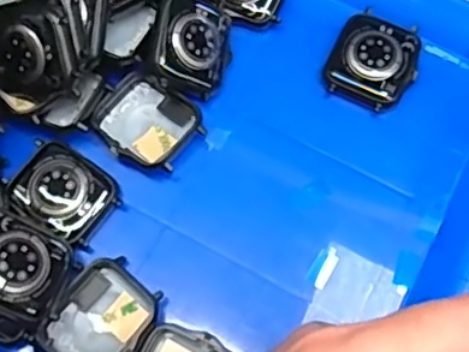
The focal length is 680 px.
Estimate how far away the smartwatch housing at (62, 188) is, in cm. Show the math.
Edges: (24, 165), (100, 222)
Actual span ≈ 4.1 cm
Span in pixels = sqrt((100 - 24)^2 + (222 - 165)^2) = 95 px
Distance from the camera = focal length * actual span / span in pixels = 680 * 4.1 / 95 = 29.3 cm
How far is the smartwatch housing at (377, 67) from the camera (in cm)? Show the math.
Edges: (390, 22), (356, 101)
Actual span ≈ 4.0 cm
Span in pixels = sqrt((390 - 356)^2 + (101 - 22)^2) = 86 px
Distance from the camera = focal length * actual span / span in pixels = 680 * 4.0 / 86 = 31.6 cm
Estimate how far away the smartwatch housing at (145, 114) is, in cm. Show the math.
Edges: (107, 94), (180, 149)
Actual span ≈ 4.1 cm
Span in pixels = sqrt((180 - 107)^2 + (149 - 94)^2) = 91 px
Distance from the camera = focal length * actual span / span in pixels = 680 * 4.1 / 91 = 30.6 cm
